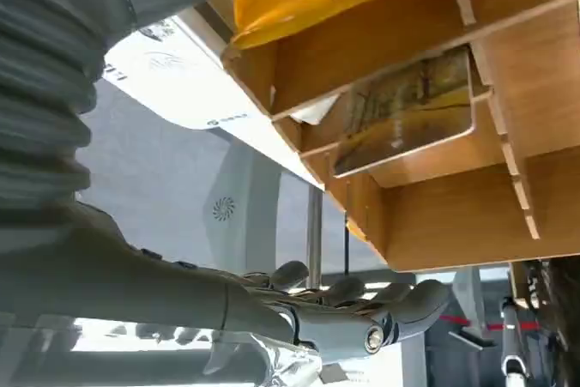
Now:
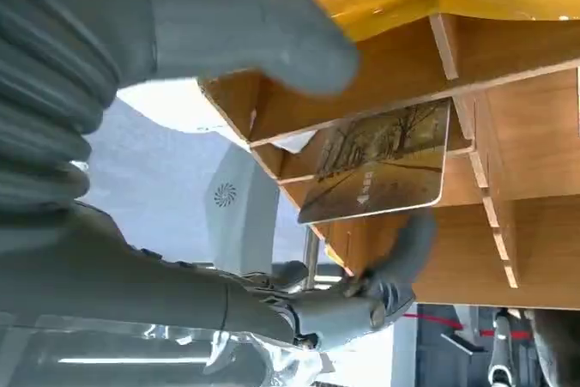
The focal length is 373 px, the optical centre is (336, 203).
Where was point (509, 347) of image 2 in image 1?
[519, 337]
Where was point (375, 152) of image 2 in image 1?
[400, 104]
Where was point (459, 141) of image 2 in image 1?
[479, 86]
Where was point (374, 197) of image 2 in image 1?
[407, 139]
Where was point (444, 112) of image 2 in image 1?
[463, 59]
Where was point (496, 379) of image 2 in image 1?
[509, 370]
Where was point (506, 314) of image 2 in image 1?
[513, 304]
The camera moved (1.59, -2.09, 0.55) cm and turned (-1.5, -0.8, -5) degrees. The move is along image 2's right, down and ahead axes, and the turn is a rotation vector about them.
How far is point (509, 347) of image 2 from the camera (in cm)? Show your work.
Match in image 1: (519, 337)
Lens distortion: small
With the camera's turn undone = (519, 337) rotated by (1.5, 0.8, 5) degrees = (512, 342)
Parallax in y = 342 - 347 = -5 px, too small to triangulate
Depth by eye ≈ 176.3 cm
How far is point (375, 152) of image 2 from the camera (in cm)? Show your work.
Match in image 1: (400, 104)
Lens distortion: small
With the camera's turn undone = (400, 104) rotated by (1.5, 0.8, 5) degrees = (415, 99)
Parallax in y = 99 - 152 = -53 px
Pixels from centre = 99 - 203 = -104 px
Depth = (focal length × move down - pixels from centre × move ahead) / parallax = (373 × (-2.09) - (-104) × 0.55) / (-53) = (-779.57 - (-57.2)) / (-53) = -722.37 / (-53) = 13.6 cm
